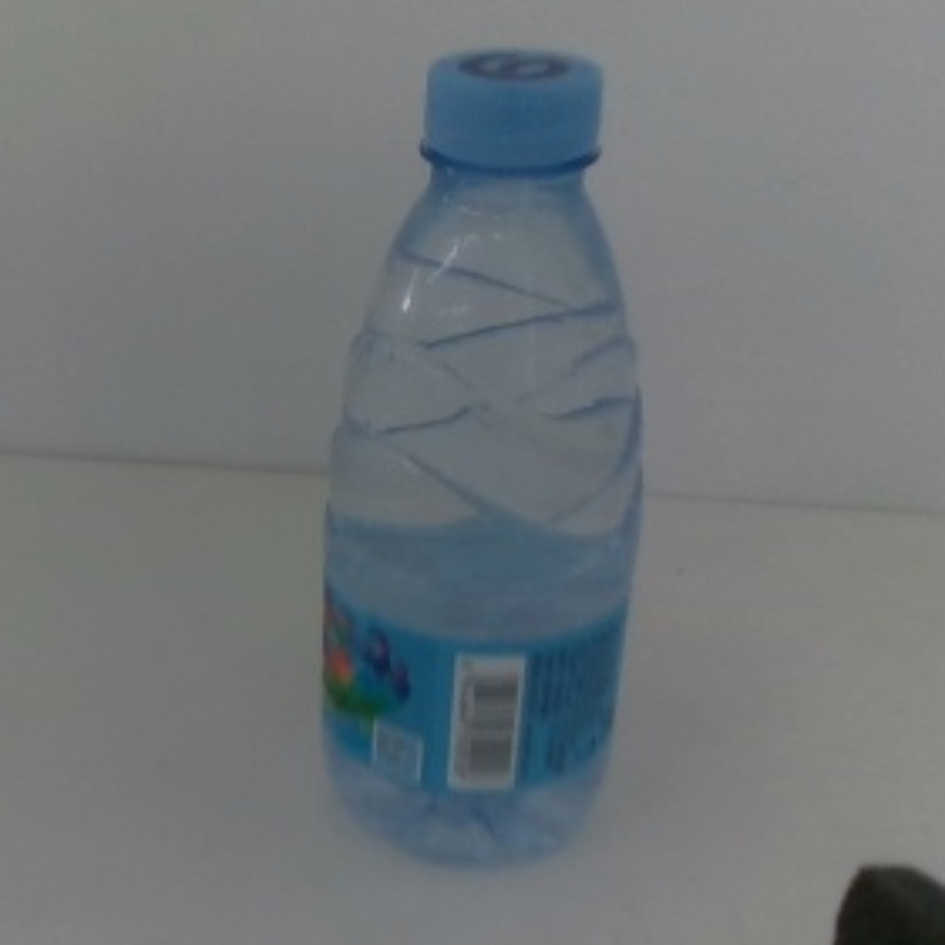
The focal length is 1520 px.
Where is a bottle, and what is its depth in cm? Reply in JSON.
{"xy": [485, 442], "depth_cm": 29.3}
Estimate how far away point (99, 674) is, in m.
0.402
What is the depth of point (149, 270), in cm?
47.4
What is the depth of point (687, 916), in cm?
32.3
